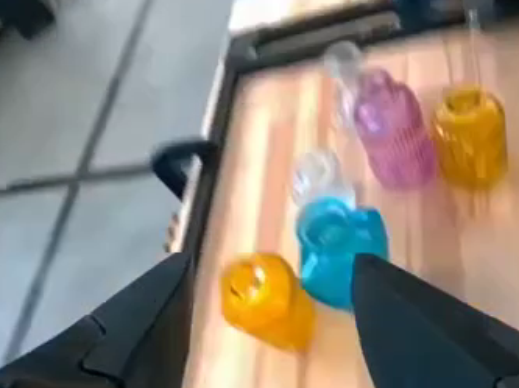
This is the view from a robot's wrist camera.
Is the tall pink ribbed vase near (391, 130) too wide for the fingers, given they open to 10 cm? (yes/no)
no
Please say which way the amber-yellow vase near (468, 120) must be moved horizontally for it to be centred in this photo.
left
